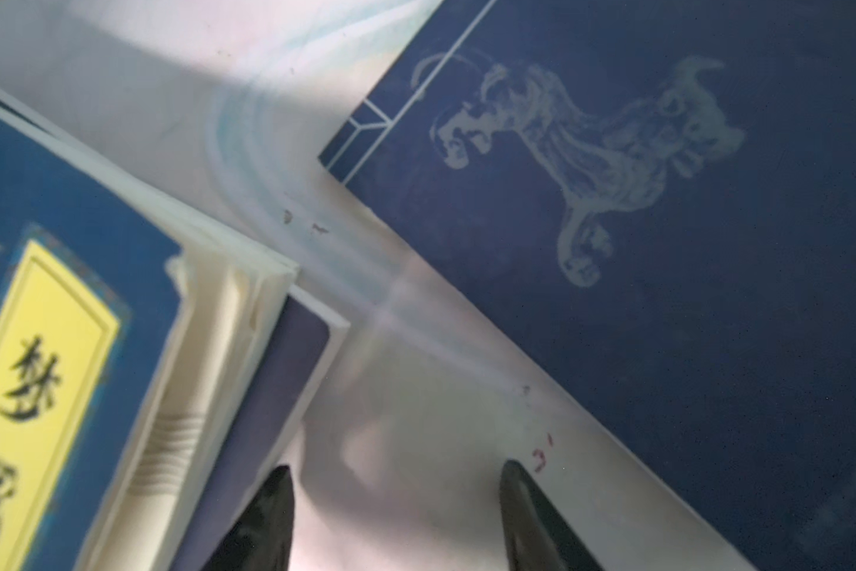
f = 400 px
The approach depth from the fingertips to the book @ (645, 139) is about 3.0cm.
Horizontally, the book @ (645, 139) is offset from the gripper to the right.
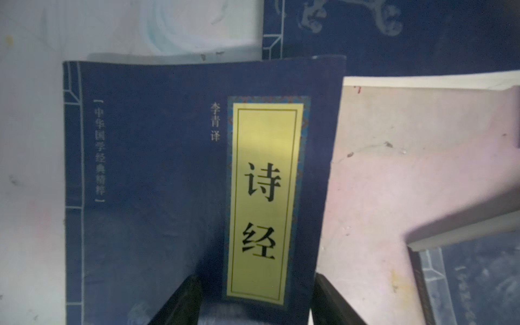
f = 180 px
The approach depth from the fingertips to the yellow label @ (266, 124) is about 1.7cm.
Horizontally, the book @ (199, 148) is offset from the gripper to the left.
